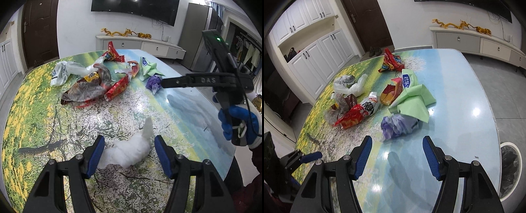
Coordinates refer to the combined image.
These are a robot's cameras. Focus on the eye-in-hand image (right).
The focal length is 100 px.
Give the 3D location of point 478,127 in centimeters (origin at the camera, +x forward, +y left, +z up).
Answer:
(12.1, -12.9, -2.6)

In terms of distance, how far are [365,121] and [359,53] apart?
7.988 feet

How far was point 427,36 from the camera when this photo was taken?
110.2cm

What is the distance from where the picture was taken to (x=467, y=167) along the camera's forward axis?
6.2 cm

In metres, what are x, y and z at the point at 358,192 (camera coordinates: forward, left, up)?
(0.113, 0.062, -0.128)

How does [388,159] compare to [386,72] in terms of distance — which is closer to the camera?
[388,159]

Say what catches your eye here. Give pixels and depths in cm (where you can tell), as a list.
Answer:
- white plastic bag (357, 89): 22.7 cm
- low sideboard (477, 41)
- round bin (509, 167)
- crumpled purple bag (398, 126): 13.5 cm
- green wrapper (411, 101): 15.2 cm

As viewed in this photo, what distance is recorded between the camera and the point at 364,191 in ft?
0.370

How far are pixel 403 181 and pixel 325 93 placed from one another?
1.431 ft

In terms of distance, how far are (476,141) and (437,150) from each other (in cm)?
8.2

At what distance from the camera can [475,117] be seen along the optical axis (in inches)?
5.20

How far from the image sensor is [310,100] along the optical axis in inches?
46.33

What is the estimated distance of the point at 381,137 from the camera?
0.163 m

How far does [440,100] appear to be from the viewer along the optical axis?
0.173 metres

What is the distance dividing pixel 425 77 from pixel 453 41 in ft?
3.681

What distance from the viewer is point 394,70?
27.4cm

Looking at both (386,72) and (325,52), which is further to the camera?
(325,52)

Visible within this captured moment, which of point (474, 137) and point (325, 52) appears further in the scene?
point (325, 52)
